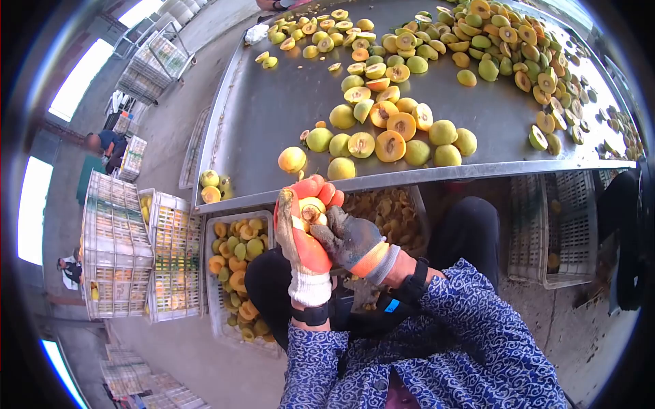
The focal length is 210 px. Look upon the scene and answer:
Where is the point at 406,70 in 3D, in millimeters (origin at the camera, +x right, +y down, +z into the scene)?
(190, -375, 449)

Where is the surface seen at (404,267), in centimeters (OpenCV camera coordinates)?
(10.4, 8.4, 29.4)

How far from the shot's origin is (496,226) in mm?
284

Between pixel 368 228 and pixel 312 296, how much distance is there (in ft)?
0.440

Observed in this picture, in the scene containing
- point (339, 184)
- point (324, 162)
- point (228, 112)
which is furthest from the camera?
point (228, 112)

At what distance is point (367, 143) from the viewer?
17.24 inches

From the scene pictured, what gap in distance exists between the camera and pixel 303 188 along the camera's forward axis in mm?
307

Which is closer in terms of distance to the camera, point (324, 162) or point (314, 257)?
point (314, 257)

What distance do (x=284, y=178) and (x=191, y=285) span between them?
0.638 metres

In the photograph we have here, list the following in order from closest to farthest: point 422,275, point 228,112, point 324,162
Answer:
point 422,275 < point 324,162 < point 228,112

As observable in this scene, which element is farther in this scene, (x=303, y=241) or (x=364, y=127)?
(x=364, y=127)

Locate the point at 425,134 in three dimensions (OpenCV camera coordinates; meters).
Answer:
(0.207, -0.174, 0.426)

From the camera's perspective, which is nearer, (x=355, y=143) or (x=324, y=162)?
(x=355, y=143)

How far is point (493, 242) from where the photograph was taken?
276mm

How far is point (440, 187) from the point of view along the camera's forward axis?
0.732m

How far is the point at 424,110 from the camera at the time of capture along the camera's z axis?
0.407m

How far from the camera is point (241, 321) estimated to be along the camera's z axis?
68.7 centimetres

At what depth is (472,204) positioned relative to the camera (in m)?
0.303

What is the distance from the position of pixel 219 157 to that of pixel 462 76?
0.790 metres

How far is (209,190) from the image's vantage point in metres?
0.549

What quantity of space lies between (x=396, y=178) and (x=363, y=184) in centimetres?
6.6

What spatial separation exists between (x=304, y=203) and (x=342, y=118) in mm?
270

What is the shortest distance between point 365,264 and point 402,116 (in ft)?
1.065
